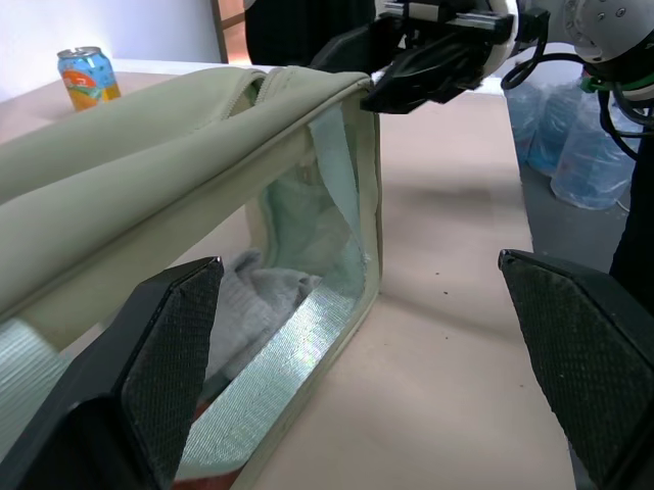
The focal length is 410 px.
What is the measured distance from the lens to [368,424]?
0.212 m

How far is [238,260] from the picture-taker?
0.290 meters

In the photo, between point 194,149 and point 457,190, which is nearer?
point 194,149

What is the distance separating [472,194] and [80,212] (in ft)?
1.136

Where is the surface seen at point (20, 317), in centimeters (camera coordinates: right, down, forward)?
(-7.5, 1.9, 9.8)

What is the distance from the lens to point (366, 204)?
236 millimetres

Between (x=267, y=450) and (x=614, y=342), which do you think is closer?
(x=614, y=342)

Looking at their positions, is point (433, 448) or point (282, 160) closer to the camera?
point (282, 160)

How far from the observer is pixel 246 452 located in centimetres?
20.1

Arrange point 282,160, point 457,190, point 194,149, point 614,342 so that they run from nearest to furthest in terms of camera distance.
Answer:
point 614,342, point 194,149, point 282,160, point 457,190

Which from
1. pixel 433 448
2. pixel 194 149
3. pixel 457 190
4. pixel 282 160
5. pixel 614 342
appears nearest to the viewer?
pixel 614 342

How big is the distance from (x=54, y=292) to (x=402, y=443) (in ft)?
0.566

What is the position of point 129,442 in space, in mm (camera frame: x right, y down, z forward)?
(-29, 29, 58)

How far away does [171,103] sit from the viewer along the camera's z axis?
0.181m

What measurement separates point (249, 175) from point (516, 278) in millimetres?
95

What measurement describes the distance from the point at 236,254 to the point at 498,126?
373mm

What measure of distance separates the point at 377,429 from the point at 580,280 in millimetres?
165

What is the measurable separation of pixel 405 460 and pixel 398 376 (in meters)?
0.048

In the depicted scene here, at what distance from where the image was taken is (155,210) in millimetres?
121

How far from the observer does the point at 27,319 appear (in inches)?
3.89

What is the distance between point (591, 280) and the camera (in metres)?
0.074

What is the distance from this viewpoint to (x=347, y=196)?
0.712 ft

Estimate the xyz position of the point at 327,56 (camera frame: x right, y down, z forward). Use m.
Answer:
(0.000, -0.106, 0.229)
